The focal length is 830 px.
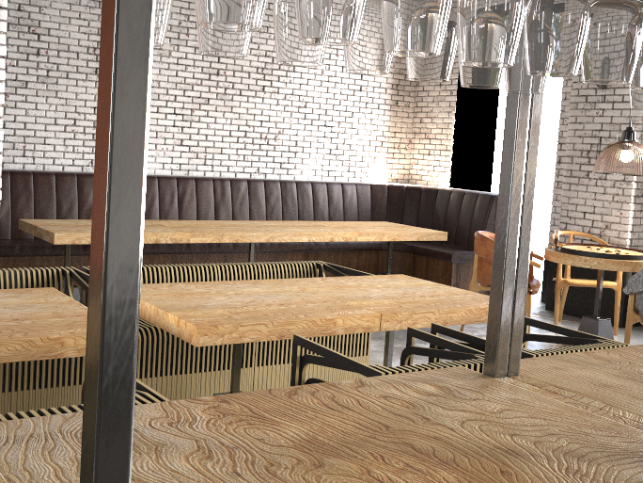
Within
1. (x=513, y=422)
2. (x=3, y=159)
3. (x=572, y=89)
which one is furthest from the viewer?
(x=572, y=89)

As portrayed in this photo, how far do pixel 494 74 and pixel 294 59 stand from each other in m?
0.45

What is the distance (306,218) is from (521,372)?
7727 mm

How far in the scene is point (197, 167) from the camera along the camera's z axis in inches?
370

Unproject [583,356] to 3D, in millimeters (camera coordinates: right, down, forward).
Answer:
(683, 299, 2244)

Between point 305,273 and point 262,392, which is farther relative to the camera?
point 305,273

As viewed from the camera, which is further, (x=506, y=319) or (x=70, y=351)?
(x=70, y=351)

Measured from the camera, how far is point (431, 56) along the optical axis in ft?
3.94

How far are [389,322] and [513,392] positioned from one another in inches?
89.8

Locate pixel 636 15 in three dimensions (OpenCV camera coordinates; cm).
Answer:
(51, -37, 138)

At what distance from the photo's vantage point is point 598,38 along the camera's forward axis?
139 centimetres

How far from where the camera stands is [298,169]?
10207 mm

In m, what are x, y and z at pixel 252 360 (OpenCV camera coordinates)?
(-0.42, 0.72, 5.11)

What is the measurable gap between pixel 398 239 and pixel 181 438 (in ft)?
23.1

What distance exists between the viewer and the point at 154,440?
1.38 m

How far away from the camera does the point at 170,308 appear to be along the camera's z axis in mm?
3841

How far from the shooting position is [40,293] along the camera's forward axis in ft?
13.0

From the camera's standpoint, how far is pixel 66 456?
4.20ft

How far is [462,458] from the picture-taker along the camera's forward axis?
142cm

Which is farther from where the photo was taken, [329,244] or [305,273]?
[329,244]

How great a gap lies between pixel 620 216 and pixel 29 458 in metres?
7.78

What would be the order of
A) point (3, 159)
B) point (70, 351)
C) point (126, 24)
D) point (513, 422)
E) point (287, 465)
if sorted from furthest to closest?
point (3, 159) → point (70, 351) → point (513, 422) → point (287, 465) → point (126, 24)

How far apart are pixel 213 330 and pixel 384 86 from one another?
25.4 ft
